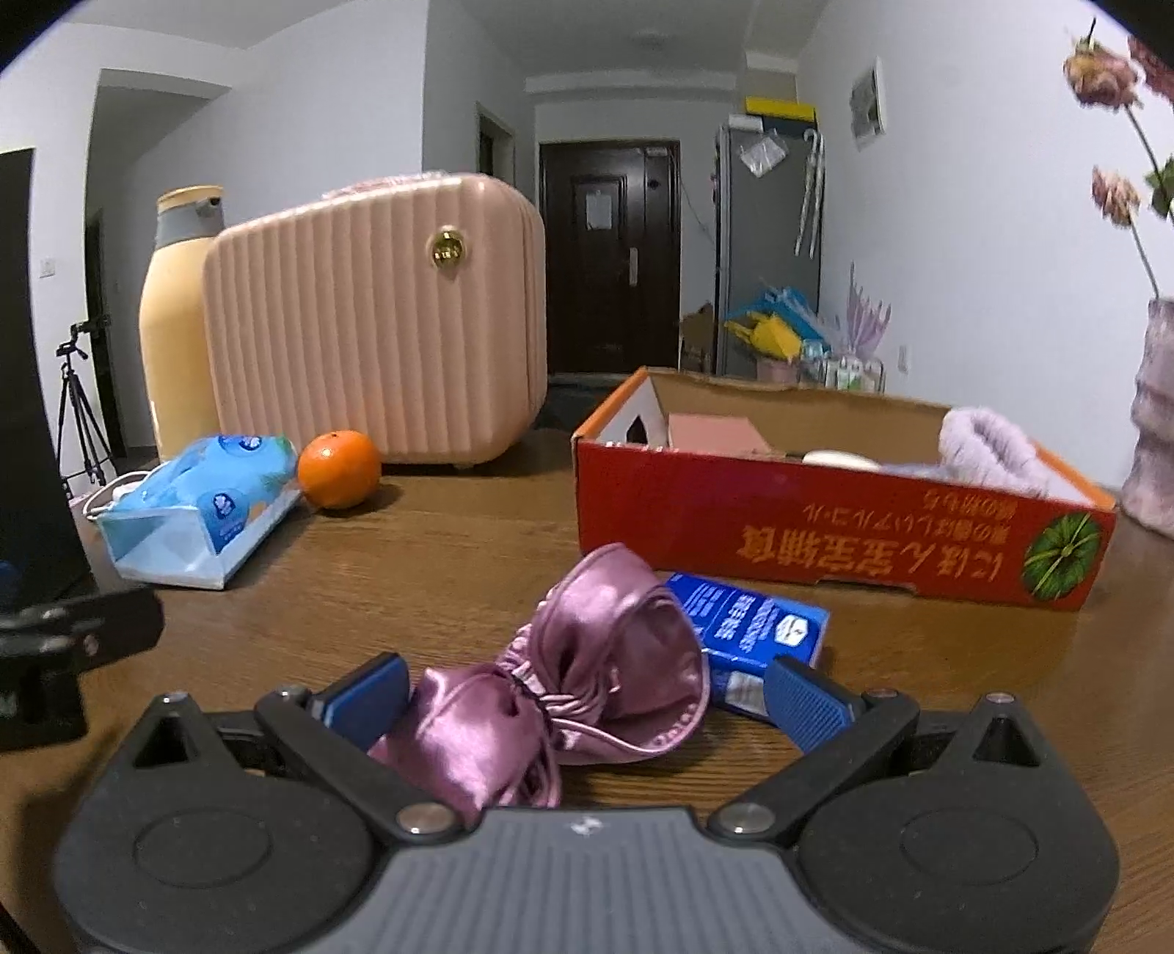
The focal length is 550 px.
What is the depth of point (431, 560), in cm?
30.8
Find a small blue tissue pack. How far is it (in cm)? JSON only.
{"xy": [756, 624], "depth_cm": 20.5}
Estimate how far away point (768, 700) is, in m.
0.128
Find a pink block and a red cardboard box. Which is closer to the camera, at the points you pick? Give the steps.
Pink block: pixel (712, 434), depth: about 41.9 cm
Red cardboard box: pixel (829, 529), depth: about 25.7 cm
Compare the depths: 25.7 < 41.9
Closer: red cardboard box
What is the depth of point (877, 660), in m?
0.218
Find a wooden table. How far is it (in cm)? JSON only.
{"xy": [456, 557], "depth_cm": 31.0}
